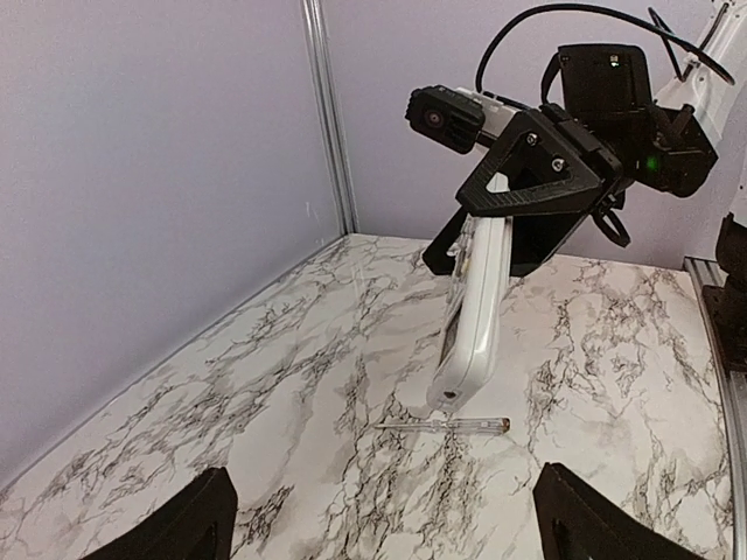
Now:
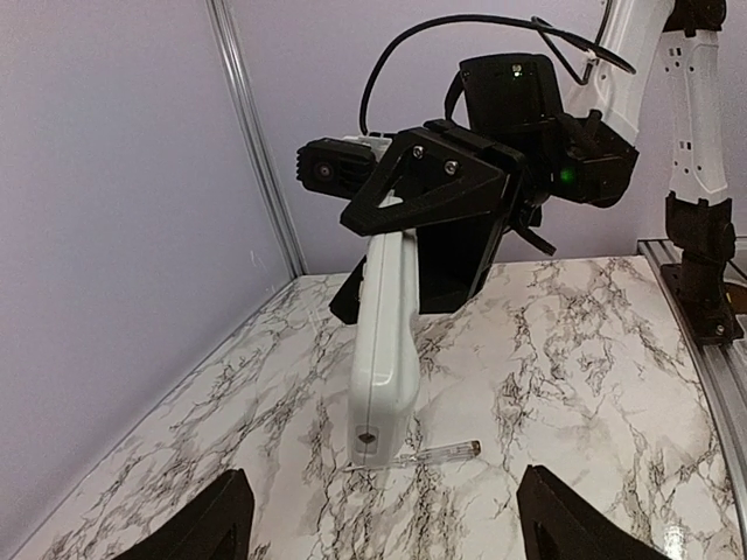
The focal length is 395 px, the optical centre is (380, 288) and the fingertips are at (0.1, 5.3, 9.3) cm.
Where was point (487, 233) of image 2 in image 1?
[569, 227]
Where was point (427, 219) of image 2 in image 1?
[528, 211]
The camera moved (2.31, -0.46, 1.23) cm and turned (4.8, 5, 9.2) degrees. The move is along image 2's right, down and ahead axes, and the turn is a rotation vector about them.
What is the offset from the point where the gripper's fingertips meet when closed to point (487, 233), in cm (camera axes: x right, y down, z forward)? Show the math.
In image 1: (569, 227)
Lens distortion: too large to triangulate
Estimated depth ≈ 20.6 cm
Right of the camera = (x - centre x) · depth / focal length = (487 - 380) · 20.6 / 395 = 5.6 cm
Down from the camera = (y - centre y) · depth / focal length = (233 - 288) · 20.6 / 395 = -2.9 cm
Offset = (right, down, depth) - fingertips = (5.6, -2.9, 20.6) - (0.1, 5.3, 9.3) = (5.5, -8.2, 11.3) cm
If I closed now, would that point be between the fingertips? no
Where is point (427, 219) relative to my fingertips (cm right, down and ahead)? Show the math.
In image 1: (528, 211)
Lens distortion: too large to triangulate
Estimated depth ≈ 17.4 cm
Right of the camera = (x - centre x) · depth / focal length = (427 - 380) · 17.4 / 395 = 2.1 cm
Down from the camera = (y - centre y) · depth / focal length = (219 - 288) · 17.4 / 395 = -3.0 cm
Offset = (right, down, depth) - fingertips = (2.1, -3.0, 17.4) - (0.1, 5.3, 9.3) = (2.0, -8.3, 8.1) cm
If I closed now, would that point be between the fingertips? no
